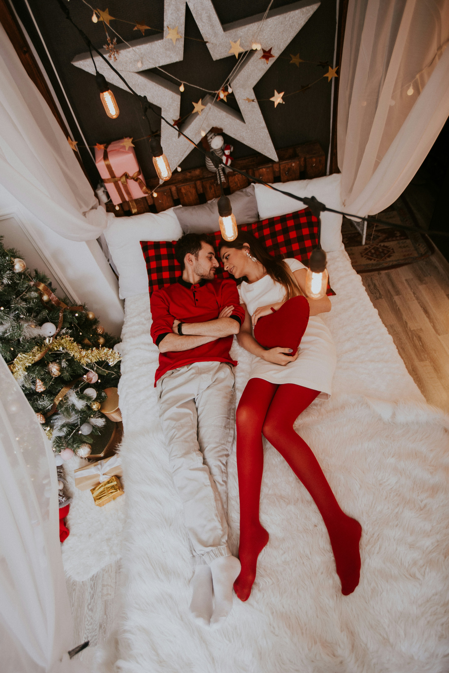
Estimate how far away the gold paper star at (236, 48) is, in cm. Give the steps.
Edge pixels: (237, 40), (237, 59)
True size ≈ 10.4 cm
Apparent size = 59 - 40 = 19 px
Focal length ≈ 350 px
Distance = focal length × true size / apparent size = 350 × 10.4 / 19 = 191.6 cm
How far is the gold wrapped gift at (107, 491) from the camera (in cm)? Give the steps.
Edge pixels: (93, 499), (121, 484)
True size ≈ 17.6 cm
Apparent size = √((121 - 93)² + (499 - 484)²) = 32 px
Distance = focal length × true size / apparent size = 350 × 17.6 / 32 = 192.5 cm
